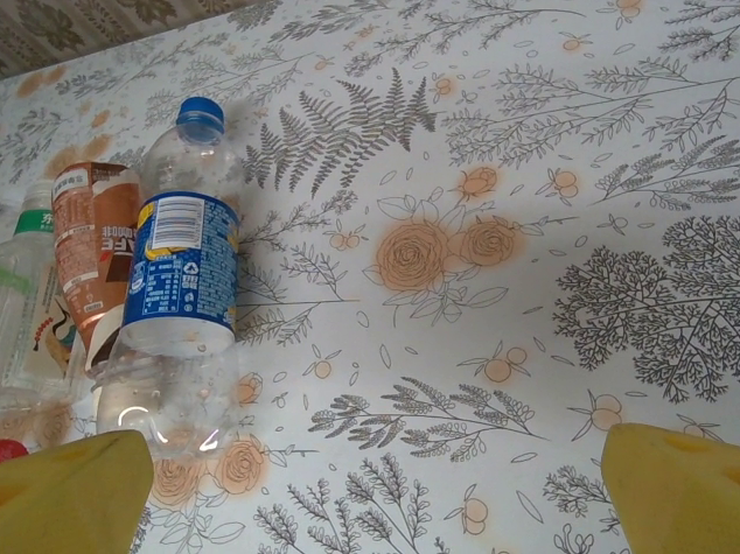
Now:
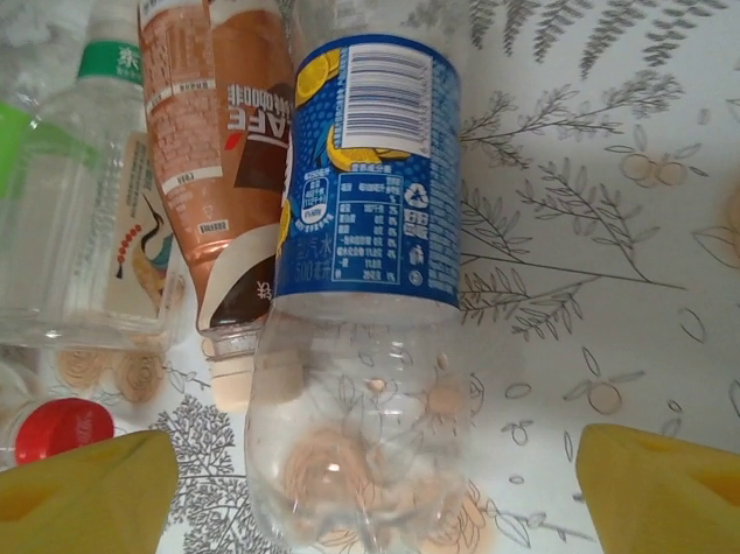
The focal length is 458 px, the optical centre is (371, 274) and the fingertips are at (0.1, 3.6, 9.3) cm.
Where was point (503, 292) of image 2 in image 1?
[272, 322]
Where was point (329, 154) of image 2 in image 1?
[145, 253]
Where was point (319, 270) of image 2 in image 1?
[137, 311]
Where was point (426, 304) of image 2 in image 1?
[196, 321]
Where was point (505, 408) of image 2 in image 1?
[273, 388]
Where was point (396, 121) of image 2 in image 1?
[180, 233]
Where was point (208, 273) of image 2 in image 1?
[91, 335]
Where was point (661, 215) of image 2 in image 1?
[348, 264]
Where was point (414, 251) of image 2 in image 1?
[188, 295]
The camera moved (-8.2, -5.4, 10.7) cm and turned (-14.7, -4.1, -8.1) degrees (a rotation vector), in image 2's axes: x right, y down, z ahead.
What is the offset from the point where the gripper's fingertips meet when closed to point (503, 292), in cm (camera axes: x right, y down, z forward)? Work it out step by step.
Same point in image 1: (272, 322)
Lens distortion: small
Without the rotation = (272, 322) rotated by (14.7, 4.1, 8.1) degrees = (308, 192)
Shift in x = 308 − 503 = -195 px
Pixels from centre = 308 − 371 = -63 px
Depth = (focal length × move right − pixels from centre × move ahead) / shift = (458 × (-8.2) − (-63) × 10.7) / (-195) = (-3755.6 − (-674.1)) / (-195) = -3081.5 / (-195) = 15.8 cm
Right of the camera = (x − centre x) × depth / focal length = (503 − 371) × 15.8 / 458 = 4.6 cm
Down from the camera = (y − centre y) × depth / focal length = (292 − 274) × 15.8 / 458 = 0.6 cm
Offset = (right, down, depth) − fingertips = (4.6, 0.6, 15.8) − (0.1, 3.6, 9.3) = (4.5, -3.0, 6.5) cm
Would closing now pinch that exact spot? no
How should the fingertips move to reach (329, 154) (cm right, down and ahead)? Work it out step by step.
Same point in image 1: (145, 253)
Lens distortion: small
Without the rotation = (145, 253) rotated by (14.7, 4.1, 8.1) degrees = (187, 103)
Shift in x = 187 − 329 = -142 px
Pixels from centre = 187 − 371 = -184 px
Depth = (focal length × move right − pixels from centre × move ahead) / shift = (458 × (-8.2) − (-184) × 10.7) / (-142) = (-3755.6 − (-1968.8)) / (-142) = -1786.8 / (-142) = 12.6 cm
Right of the camera = (x − centre x) × depth / focal length = (329 − 371) × 12.6 / 458 = -1.2 cm
Down from the camera = (y − centre y) × depth / focal length = (154 − 274) × 12.6 / 458 = -3.3 cm
Offset = (right, down, depth) − fingertips = (-1.2, -3.3, 12.6) − (0.1, 3.6, 9.3) = (-1.3, -6.9, 3.3) cm
Would closing now pinch that exact spot? no
